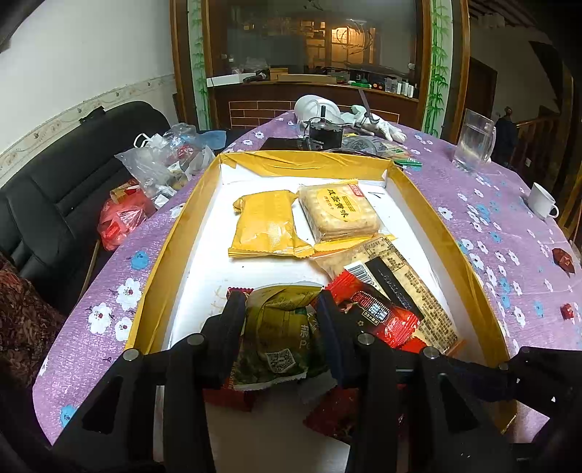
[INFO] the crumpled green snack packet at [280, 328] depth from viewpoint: 107 mm.
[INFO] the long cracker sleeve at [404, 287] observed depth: 139 mm.
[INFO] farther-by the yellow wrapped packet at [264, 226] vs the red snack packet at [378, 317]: 72 mm.
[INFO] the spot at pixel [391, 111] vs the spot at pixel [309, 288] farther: The spot at pixel [391, 111].
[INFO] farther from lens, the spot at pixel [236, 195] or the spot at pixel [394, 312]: The spot at pixel [236, 195].
